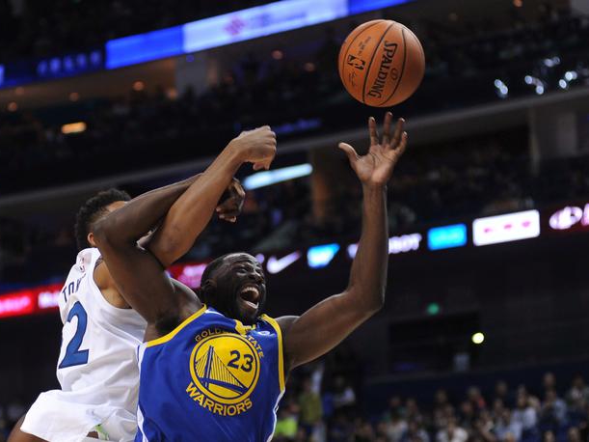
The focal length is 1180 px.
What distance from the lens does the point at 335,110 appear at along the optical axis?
2666 cm

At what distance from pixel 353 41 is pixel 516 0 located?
2395 centimetres

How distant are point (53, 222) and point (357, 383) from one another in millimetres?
14253

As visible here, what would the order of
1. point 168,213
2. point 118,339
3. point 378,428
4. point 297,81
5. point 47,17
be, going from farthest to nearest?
point 47,17 > point 297,81 > point 378,428 > point 118,339 > point 168,213

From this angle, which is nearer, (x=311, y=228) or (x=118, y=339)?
(x=118, y=339)

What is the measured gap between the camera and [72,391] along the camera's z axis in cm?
502

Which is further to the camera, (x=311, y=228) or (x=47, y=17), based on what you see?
(x=47, y=17)

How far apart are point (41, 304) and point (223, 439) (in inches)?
921

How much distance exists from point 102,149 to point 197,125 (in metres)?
2.78

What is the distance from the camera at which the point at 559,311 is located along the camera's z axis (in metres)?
23.2

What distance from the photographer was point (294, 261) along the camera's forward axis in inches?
955

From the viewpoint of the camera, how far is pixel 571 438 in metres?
15.7

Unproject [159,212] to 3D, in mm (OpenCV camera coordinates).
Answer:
(-461, -28, 4028)

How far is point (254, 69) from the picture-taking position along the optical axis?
3057 cm

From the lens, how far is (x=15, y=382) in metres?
30.2

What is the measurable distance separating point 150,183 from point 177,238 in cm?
2781

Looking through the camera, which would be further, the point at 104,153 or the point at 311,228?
the point at 104,153

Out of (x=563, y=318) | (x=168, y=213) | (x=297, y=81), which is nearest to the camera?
(x=168, y=213)

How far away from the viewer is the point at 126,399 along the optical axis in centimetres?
496

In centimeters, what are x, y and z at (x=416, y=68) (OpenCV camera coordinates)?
(53, -66, 507)

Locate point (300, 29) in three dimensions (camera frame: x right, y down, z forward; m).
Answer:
(0.15, -4.86, 29.99)

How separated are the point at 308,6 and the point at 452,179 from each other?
7.64 m

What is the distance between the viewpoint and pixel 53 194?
102 feet
